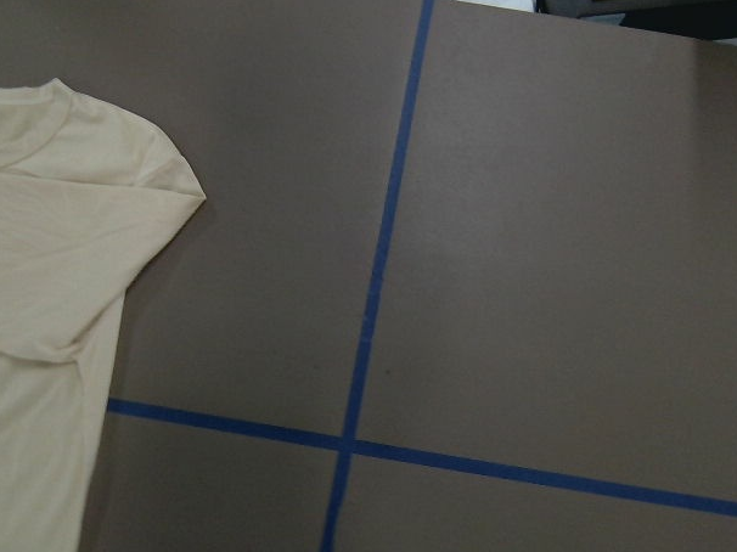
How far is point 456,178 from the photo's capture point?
1.532ft

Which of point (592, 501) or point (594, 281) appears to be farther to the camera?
point (594, 281)

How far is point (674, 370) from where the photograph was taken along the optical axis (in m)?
0.43

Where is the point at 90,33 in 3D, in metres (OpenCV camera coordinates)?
(-0.243, -0.213, 0.486)

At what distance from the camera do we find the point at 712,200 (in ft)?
1.55

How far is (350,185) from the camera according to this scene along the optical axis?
46.1 centimetres

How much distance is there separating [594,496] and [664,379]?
4.12 inches

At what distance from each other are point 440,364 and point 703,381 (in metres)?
0.20

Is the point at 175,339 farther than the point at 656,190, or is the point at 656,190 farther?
the point at 656,190

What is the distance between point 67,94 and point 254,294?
0.783 ft

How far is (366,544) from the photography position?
1.295ft

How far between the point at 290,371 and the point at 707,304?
0.33 m

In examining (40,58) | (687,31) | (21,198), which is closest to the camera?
(21,198)

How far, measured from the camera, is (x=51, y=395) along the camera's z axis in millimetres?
409

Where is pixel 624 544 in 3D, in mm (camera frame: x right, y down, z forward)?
(182, 190, 402)

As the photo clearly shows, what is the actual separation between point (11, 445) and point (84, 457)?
0.05 m

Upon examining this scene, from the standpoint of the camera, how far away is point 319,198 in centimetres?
45.7

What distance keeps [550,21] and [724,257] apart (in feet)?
0.83

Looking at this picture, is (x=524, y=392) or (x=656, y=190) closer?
(x=524, y=392)

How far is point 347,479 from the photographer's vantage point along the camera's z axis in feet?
1.33

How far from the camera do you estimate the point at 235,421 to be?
0.41 m

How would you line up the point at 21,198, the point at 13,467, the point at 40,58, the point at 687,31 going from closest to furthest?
the point at 13,467, the point at 21,198, the point at 40,58, the point at 687,31

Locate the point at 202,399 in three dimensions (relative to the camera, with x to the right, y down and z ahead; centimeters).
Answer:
(-12.2, 9.1, 41.4)
